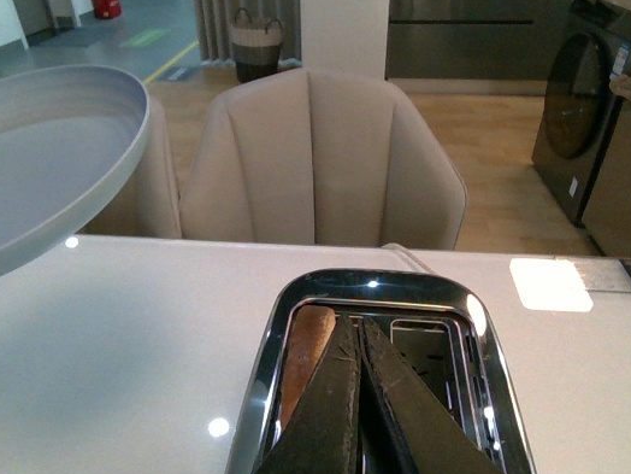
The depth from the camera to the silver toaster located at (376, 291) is 13.4 in.
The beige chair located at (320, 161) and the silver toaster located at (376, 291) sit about 22.4 in from each other.
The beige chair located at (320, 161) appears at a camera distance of 34.7 in.
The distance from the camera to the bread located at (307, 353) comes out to 11.0 in.
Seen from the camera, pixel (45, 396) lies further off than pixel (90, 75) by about 6.9 in.
